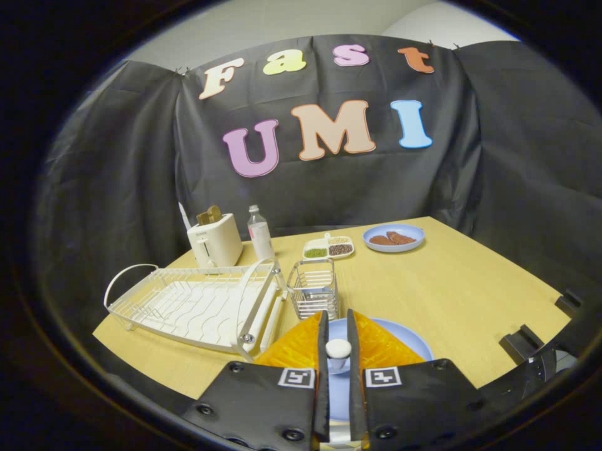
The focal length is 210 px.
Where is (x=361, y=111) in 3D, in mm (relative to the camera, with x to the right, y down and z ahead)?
(255, -628, 799)

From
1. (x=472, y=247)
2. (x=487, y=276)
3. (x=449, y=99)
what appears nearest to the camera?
(x=487, y=276)

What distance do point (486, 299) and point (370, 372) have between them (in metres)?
0.39

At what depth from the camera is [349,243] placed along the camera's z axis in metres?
0.64

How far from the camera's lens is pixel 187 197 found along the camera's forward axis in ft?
3.41

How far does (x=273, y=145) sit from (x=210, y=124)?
42.7 centimetres

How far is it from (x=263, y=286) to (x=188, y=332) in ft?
0.69

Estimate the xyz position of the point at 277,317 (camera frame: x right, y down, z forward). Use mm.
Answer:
(-52, 201, 357)

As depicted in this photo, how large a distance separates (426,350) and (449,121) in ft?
3.62

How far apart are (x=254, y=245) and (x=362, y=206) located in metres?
0.54

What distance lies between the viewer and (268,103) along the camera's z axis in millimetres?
851

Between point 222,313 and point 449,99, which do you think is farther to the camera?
point 449,99

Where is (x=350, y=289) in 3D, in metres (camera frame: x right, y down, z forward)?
(0.103, 0.160, 0.415)

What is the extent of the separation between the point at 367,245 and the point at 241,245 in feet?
1.53

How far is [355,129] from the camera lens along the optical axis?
830 mm

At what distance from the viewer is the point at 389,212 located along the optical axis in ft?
2.91

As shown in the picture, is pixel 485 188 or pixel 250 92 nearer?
pixel 485 188

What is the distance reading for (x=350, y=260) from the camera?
1.802 ft

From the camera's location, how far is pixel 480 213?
762 millimetres

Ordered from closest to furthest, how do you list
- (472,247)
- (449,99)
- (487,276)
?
(487,276) → (472,247) → (449,99)

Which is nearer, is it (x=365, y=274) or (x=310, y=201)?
(x=365, y=274)

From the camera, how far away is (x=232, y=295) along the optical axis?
0.44 metres

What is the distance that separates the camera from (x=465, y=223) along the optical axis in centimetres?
80.8
